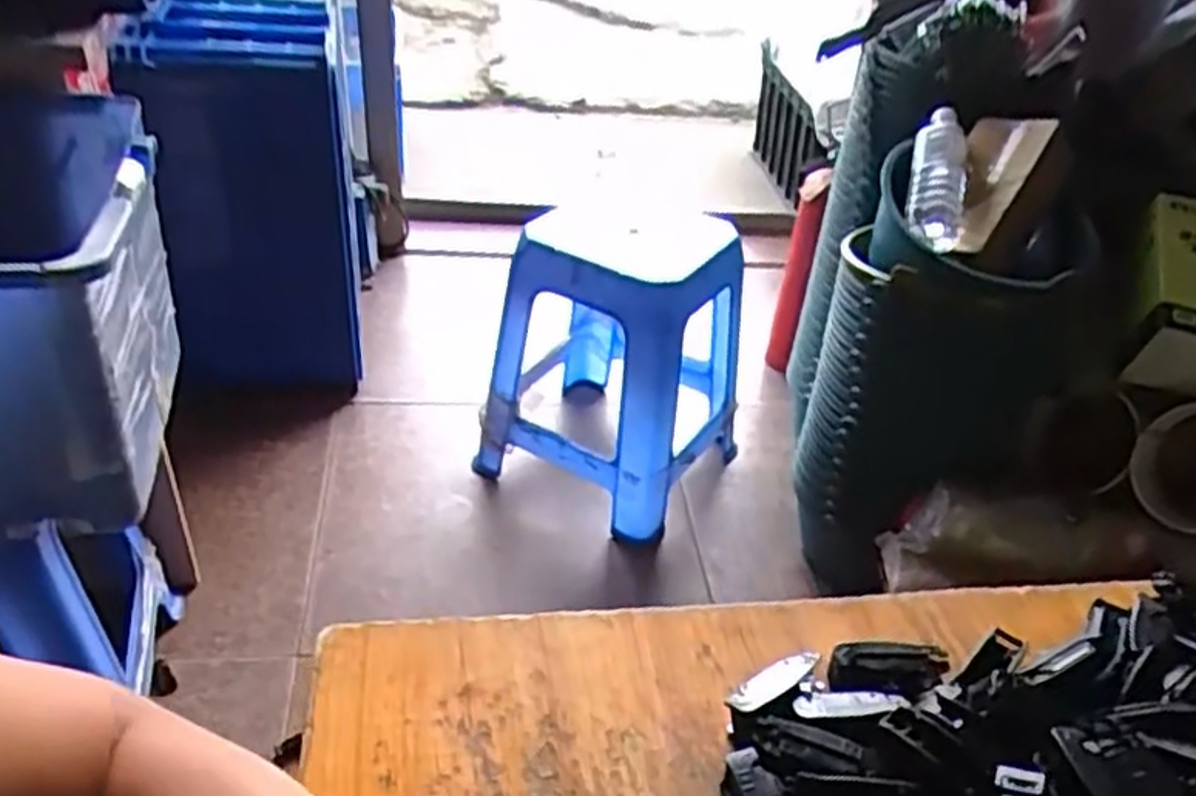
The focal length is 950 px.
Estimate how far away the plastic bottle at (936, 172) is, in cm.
120.5
